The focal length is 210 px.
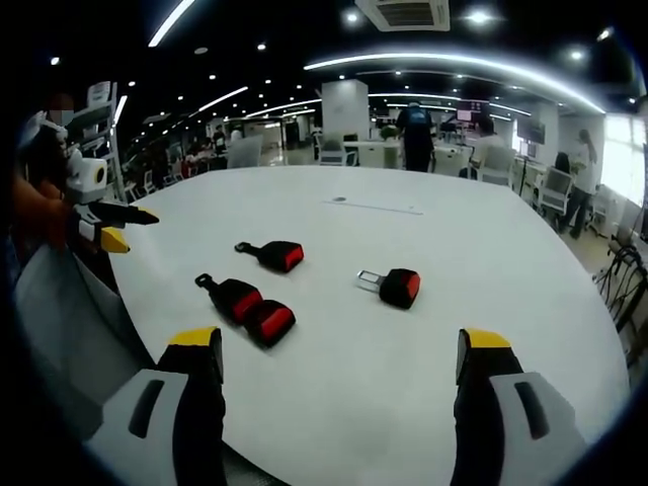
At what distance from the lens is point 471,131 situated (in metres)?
2.92

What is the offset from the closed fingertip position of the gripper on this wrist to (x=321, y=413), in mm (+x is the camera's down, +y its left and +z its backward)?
(94, 13, -18)

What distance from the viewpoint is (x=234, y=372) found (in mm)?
180

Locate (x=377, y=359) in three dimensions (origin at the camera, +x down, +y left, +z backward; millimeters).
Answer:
(127, -48, -195)

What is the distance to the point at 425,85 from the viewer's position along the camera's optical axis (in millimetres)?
4185

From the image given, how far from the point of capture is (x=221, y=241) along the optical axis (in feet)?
1.50

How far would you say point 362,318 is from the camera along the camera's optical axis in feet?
0.82

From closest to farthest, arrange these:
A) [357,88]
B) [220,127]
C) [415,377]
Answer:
1. [415,377]
2. [357,88]
3. [220,127]

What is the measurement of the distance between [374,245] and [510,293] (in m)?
0.27

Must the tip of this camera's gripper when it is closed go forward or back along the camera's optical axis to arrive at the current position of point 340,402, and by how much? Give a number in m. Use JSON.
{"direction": "forward", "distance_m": 0.029}

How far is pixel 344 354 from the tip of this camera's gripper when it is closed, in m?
0.10

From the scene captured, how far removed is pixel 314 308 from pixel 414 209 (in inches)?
17.51

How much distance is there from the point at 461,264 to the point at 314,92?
20.676 ft

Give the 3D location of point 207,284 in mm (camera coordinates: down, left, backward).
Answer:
(77, 209, -313)

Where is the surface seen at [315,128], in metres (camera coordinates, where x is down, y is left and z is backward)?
(-3.081, 0.437, -5.402)

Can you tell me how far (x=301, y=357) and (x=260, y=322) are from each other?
0.06m

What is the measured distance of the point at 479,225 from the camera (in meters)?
0.47

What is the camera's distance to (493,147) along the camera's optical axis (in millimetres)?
1849

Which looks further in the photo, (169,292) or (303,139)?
(303,139)

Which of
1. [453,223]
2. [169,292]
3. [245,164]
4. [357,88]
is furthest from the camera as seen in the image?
[357,88]

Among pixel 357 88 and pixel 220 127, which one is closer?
pixel 357 88

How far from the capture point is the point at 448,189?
2.589 feet

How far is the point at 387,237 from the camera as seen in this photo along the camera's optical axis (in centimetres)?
43.7

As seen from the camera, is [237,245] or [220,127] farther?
[220,127]

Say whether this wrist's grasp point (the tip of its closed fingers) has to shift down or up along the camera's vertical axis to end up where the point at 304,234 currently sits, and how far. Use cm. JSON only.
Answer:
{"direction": "up", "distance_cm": 7.1}

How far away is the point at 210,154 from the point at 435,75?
606.1 centimetres

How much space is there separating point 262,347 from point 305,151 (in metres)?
5.80
